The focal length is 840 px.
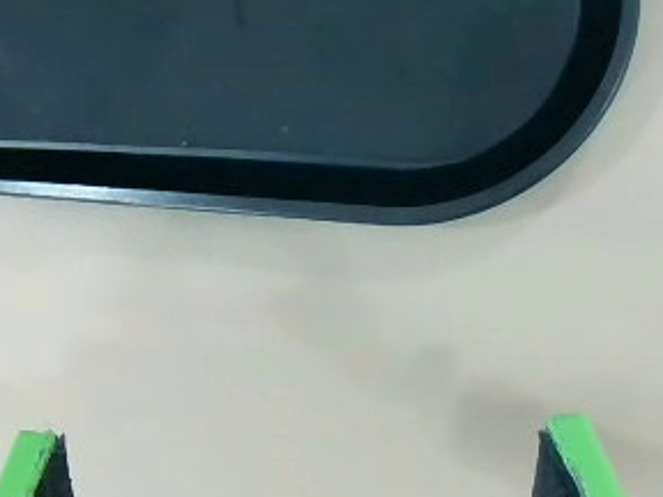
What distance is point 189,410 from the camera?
0.761 feet

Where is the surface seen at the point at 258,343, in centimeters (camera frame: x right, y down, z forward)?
(-2.0, 2.6, 22.6)

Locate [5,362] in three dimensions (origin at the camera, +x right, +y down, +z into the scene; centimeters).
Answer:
(-10.3, 3.7, 25.0)

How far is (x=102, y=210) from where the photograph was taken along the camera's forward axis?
23.8 cm

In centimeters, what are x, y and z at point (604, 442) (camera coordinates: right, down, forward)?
(6.9, 5.0, 20.1)

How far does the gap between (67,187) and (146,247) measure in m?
0.028

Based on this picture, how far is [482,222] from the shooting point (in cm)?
20.8

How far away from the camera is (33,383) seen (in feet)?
0.809

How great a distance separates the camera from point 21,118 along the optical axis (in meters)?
0.243

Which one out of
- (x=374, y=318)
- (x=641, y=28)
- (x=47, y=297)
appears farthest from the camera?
(x=47, y=297)

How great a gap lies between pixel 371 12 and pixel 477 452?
0.117 meters

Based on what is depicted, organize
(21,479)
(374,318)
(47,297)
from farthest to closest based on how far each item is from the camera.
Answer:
(47,297)
(374,318)
(21,479)

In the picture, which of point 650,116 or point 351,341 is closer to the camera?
point 650,116

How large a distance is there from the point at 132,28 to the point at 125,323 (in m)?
0.086

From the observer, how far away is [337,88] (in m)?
0.215

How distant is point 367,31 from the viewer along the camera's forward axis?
21.2 centimetres

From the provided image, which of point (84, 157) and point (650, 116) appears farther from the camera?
point (84, 157)

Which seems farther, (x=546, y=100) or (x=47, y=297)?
(x=47, y=297)

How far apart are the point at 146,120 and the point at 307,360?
0.266 feet

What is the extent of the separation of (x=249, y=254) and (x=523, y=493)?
0.097m

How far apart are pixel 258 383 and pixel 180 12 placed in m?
0.106

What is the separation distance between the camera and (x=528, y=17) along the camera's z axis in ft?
0.658

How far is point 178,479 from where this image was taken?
0.768 feet
